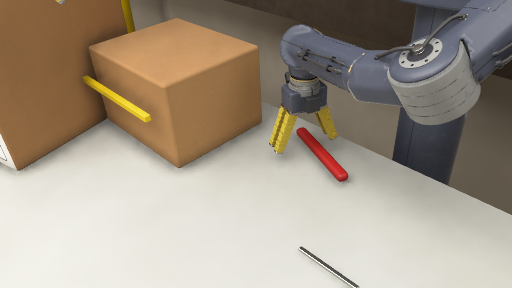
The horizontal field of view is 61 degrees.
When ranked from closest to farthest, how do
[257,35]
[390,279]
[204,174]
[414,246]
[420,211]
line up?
[390,279] → [414,246] → [420,211] → [204,174] → [257,35]

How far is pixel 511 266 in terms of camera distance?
745 mm

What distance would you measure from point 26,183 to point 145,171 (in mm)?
272

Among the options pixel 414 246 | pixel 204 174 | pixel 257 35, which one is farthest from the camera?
pixel 257 35

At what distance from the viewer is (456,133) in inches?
39.59

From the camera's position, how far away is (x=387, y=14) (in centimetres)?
135.9

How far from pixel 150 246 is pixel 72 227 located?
18.0cm

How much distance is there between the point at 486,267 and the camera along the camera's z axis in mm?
746

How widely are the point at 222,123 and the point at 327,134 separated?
0.835 feet

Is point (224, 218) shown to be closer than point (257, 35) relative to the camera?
Yes

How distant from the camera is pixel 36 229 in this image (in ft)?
2.872

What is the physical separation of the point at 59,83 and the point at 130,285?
1.863ft

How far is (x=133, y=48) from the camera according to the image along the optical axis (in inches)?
41.96

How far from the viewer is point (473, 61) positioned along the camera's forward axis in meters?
0.563

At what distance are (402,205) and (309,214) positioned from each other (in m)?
0.191

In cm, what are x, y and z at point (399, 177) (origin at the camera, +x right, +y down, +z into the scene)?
(31.6, 7.4, 95.4)

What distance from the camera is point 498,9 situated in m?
0.569

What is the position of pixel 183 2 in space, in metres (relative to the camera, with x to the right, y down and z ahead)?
(-0.446, -0.871, 2.670)

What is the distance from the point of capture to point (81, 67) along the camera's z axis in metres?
1.105

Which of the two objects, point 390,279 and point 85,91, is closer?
point 390,279

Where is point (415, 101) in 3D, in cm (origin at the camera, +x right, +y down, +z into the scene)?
(21.5, -5.7, 58.6)

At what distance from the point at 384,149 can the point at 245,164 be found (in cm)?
115.8

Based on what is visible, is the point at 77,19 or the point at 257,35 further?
the point at 257,35
